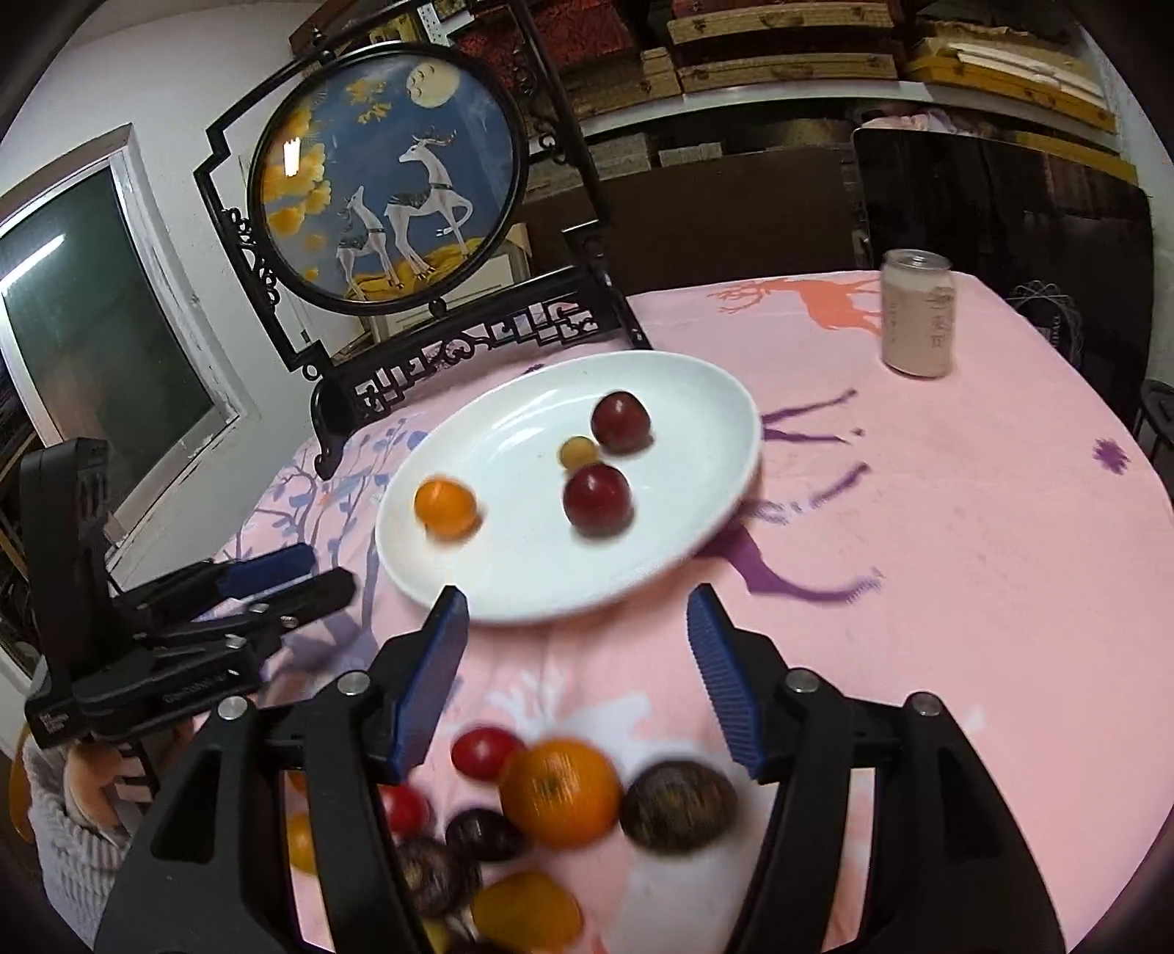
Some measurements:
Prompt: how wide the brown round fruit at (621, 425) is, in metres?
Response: 0.037 metres.

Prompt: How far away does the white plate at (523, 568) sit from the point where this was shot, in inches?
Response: 10.0 inches.

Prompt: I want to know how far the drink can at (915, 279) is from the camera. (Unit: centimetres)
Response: 23.1 centimetres.

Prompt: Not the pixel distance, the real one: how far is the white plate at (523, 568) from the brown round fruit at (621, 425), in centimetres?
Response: 10.8 centimetres.

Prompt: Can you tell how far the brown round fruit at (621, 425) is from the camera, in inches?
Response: 11.3 inches.

